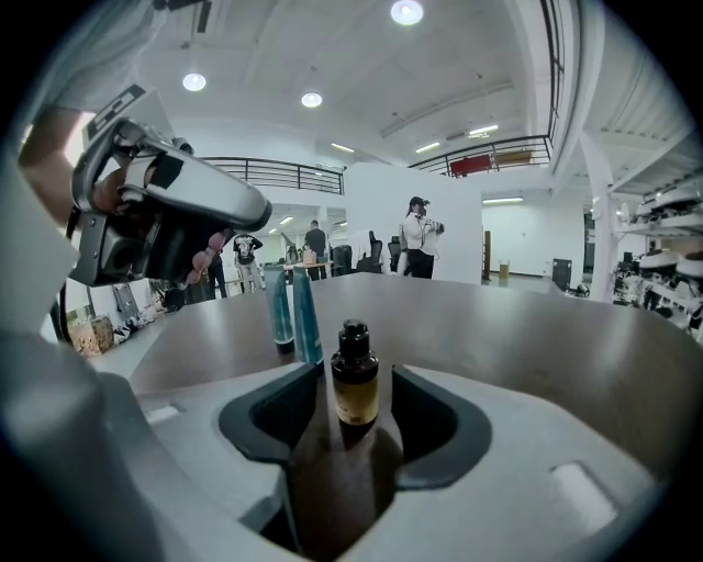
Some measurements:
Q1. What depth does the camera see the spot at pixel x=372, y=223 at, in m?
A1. 4.288 metres or so.

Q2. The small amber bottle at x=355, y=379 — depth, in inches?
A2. Approximately 3.3 inches.

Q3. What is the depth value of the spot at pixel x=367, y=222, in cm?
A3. The camera is 441.2 centimetres from the spot at pixel x=367, y=222.

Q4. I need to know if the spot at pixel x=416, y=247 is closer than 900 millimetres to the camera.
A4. no

